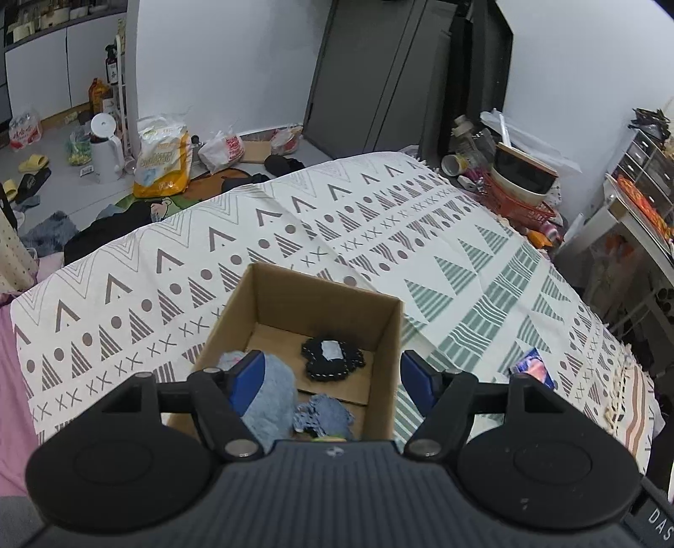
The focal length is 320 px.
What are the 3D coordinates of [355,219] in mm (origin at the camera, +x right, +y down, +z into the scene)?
(36, -99, 498)

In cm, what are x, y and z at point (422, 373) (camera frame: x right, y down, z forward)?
(3.3, 3.4, 11.1)

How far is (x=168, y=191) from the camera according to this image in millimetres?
1036

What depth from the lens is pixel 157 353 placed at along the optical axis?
0.294 metres

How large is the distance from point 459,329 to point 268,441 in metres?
0.291

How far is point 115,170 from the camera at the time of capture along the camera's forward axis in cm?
101.7

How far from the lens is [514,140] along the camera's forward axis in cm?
62.8

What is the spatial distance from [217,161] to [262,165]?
0.215 meters

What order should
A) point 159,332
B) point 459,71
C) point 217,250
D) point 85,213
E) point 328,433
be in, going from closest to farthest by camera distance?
1. point 328,433
2. point 159,332
3. point 217,250
4. point 459,71
5. point 85,213

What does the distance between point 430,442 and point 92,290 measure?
41.1 centimetres

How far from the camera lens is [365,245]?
1.540 ft

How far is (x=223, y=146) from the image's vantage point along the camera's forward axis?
116.7 centimetres

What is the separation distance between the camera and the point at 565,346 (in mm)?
399

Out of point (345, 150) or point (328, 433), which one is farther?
point (345, 150)

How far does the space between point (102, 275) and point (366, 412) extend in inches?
14.14

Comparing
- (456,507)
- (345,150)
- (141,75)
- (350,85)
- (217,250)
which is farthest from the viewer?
(345,150)

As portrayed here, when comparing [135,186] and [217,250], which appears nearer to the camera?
[217,250]

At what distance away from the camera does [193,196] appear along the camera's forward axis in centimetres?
108.3

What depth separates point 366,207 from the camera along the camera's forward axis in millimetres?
518

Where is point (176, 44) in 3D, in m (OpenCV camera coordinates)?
(-0.575, -0.864, 0.792)

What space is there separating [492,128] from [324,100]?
102.0cm

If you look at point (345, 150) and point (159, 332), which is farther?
point (345, 150)

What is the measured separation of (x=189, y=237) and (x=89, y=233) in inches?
26.05
